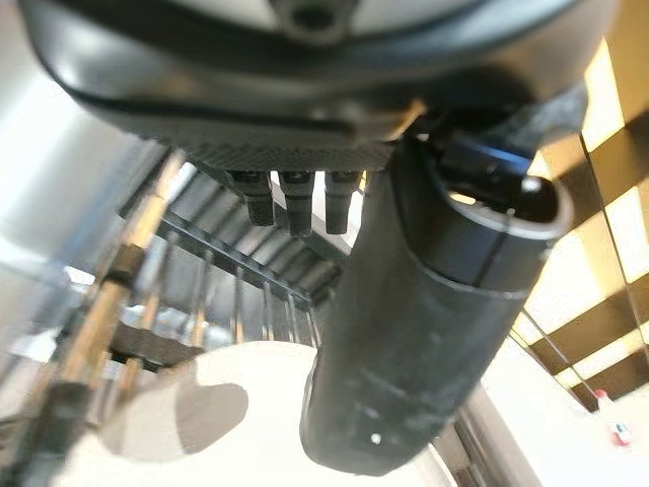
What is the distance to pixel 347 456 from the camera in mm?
83

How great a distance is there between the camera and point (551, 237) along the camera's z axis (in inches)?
1.84

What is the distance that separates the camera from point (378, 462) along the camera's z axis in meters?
0.081

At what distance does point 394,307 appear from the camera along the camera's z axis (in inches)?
2.31

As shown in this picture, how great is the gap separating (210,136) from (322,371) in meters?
0.062

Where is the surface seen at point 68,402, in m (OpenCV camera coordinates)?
(-0.083, 0.045, 0.095)

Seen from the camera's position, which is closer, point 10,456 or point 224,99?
point 224,99

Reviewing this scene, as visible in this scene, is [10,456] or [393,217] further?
[10,456]

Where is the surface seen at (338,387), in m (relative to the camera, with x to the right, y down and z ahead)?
(0.000, 0.032, 0.076)

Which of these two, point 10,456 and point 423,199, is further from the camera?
point 10,456

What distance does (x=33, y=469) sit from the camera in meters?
0.080

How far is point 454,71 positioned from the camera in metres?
0.045

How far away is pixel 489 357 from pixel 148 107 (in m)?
0.078

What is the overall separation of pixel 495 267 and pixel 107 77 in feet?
0.223

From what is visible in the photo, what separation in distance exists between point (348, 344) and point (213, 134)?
0.053 m

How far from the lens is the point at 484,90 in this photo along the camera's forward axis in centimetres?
4.7

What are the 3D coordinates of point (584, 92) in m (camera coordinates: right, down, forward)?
(0.040, -0.027, 0.049)

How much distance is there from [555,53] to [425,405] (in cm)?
6.7

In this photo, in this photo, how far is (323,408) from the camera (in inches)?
3.20

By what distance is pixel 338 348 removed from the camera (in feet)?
0.244
